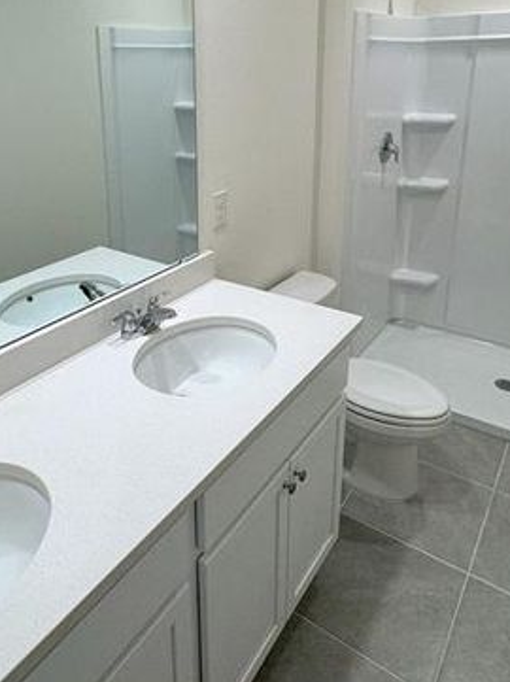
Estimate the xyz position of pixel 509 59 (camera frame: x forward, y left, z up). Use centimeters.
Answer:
(250, -123, 138)

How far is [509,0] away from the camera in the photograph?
251 centimetres

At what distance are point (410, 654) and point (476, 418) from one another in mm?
1118

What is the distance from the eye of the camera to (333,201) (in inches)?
93.7

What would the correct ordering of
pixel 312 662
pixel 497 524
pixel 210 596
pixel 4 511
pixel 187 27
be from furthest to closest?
pixel 497 524 → pixel 312 662 → pixel 187 27 → pixel 210 596 → pixel 4 511

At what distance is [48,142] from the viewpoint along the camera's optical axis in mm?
1172

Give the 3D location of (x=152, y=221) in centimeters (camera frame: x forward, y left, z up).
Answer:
(154, 31, 36)

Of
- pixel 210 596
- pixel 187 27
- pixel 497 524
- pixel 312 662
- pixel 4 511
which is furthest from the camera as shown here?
pixel 497 524

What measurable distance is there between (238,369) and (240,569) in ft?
1.55

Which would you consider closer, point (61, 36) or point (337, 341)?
point (61, 36)

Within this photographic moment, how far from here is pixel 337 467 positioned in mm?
1727

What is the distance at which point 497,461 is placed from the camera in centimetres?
240

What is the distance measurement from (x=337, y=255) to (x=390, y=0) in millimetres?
1253

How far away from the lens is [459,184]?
9.37 feet

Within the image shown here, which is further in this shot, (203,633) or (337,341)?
(337,341)

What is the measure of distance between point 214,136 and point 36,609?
135 cm

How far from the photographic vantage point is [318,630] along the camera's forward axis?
177 cm

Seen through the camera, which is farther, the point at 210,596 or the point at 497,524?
the point at 497,524

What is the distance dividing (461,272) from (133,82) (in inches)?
89.0

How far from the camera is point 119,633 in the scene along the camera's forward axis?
93cm

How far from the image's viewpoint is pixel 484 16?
2.45 m

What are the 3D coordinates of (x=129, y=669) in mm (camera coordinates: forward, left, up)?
(988, 211, -501)

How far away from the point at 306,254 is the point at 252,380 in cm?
132
